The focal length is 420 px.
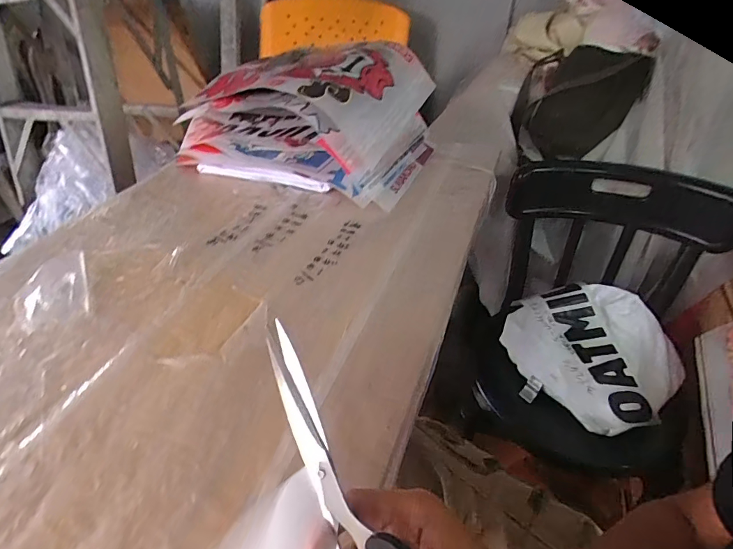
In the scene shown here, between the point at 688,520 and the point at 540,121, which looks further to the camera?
the point at 540,121

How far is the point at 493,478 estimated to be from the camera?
423 mm

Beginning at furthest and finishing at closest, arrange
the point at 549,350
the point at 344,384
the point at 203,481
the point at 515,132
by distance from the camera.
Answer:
the point at 515,132, the point at 549,350, the point at 344,384, the point at 203,481

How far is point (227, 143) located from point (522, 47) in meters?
0.950

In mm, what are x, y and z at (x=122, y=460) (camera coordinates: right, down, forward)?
(-195, 149, 332)

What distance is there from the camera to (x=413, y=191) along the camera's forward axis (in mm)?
658

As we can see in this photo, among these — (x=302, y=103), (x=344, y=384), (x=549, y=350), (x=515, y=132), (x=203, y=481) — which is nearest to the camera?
(x=203, y=481)

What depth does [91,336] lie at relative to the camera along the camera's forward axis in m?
0.437

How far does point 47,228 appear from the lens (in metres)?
1.213

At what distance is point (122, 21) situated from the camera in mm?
1176

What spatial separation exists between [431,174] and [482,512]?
512mm

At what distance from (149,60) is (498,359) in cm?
130.4

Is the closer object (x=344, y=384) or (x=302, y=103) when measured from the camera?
(x=344, y=384)

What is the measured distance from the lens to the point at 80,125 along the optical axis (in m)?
1.181

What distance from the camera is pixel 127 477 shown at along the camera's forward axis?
32.2 cm

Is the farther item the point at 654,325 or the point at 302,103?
the point at 654,325

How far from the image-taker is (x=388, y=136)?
0.652 meters

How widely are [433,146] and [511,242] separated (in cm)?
28.8

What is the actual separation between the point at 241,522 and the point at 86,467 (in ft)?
0.448

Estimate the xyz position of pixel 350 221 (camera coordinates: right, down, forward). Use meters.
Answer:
(-0.023, -0.076, 0.595)

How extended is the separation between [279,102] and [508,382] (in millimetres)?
656

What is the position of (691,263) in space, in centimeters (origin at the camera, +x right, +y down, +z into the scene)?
(62.8, -2.1, 80.4)

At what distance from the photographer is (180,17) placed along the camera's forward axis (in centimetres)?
130.8
